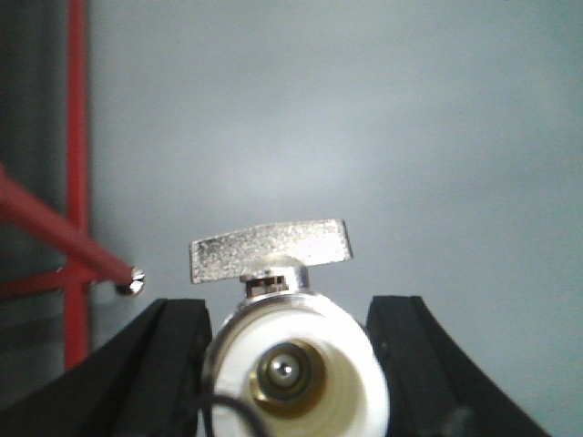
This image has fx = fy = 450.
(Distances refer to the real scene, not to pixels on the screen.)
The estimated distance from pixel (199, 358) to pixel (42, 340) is 116.1 centimetres.
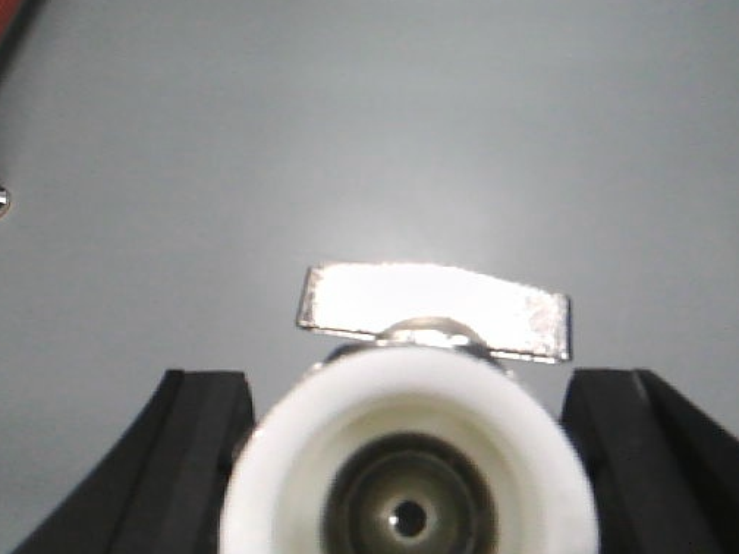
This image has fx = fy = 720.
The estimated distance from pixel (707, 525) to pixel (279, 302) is 119.9 centimetres.
